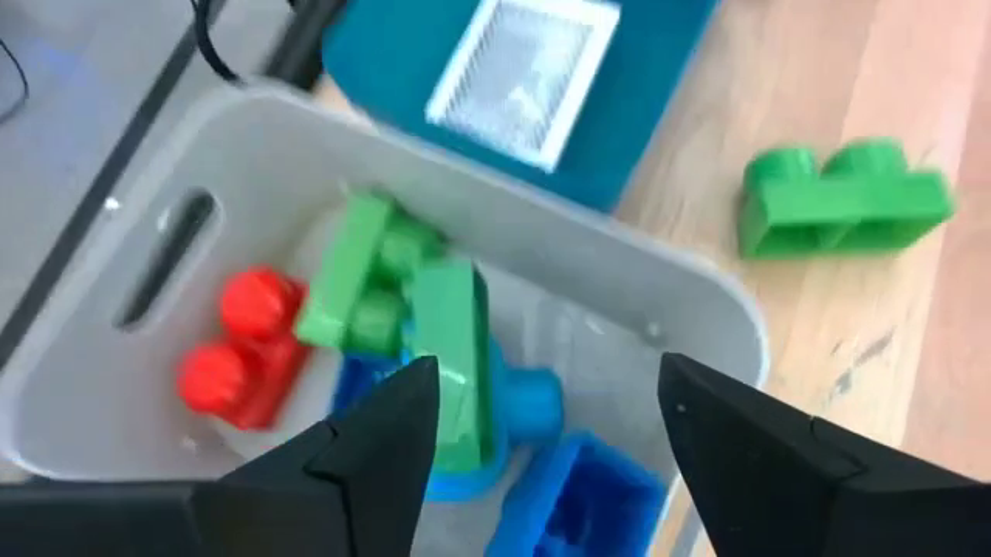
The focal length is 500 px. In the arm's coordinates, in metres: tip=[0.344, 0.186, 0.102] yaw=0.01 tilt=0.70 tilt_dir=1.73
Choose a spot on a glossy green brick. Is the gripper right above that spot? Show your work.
Glossy green brick: at (457, 364)
Where the gripper would land: (554, 404)
Offset right in the image ≈ -0.027 m
Offset up in the image ≈ 0.008 m
Image right, in the arm's axes = (cos(yaw), sin(yaw)) = (cos(0.01), sin(0.01)) = (1.000, 0.010)
Image up, in the arm's axes = (-sin(yaw), cos(yaw)) = (-0.010, 1.000)
Move = offset right × image right + offset up × image up = -0.027 × (1.000, 0.010) + 0.008 × (-0.010, 1.000) = (-0.027, 0.008) m
Goal = tip + move = (0.344, 0.186) + (-0.027, 0.008) = (0.317, 0.194) m
Length of the move = √((-0.027)² + 0.008²) = 0.028 m
Lined up (within 0.02 m)? 0.028 ≥ 0.02, so no
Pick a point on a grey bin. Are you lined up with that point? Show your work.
Grey bin: at (680, 302)
Where the gripper would land: (554, 404)
Offset right in the image ≈ 0.041 m
Offset up in the image ≈ 0.029 m
Image right, in the arm's axes = (cos(yaw), sin(yaw)) = (cos(0.01), sin(0.01)) = (1.000, 0.010)
Image up, in the arm's axes = (-sin(yaw), cos(yaw)) = (-0.010, 1.000)
Move = offset right × image right + offset up × image up = 0.041 × (1.000, 0.010) + 0.029 × (-0.010, 1.000) = (0.041, 0.029) m
Goal = tip + move = (0.344, 0.186) + (0.041, 0.029) = (0.385, 0.215) m
Length of the move = √(0.041² + 0.029²) = 0.050 m
Lined up (within 0.02 m)? 0.050 ≥ 0.02, so no
